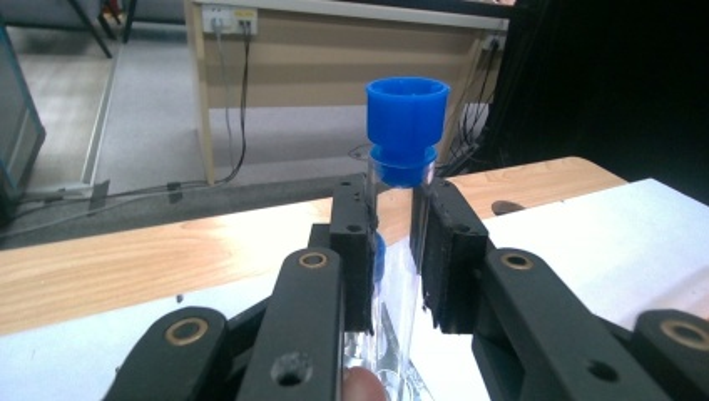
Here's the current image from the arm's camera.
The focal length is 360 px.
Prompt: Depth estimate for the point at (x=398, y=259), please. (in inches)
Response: 3.5 inches

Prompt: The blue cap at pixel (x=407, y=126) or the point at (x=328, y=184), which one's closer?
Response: The blue cap at pixel (x=407, y=126)

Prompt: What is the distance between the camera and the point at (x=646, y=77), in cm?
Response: 103.2 centimetres

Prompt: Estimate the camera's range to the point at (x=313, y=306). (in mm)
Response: 61 millimetres

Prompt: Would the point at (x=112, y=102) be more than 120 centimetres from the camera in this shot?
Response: Yes

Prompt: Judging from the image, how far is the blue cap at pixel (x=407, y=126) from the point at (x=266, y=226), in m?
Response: 0.282 metres

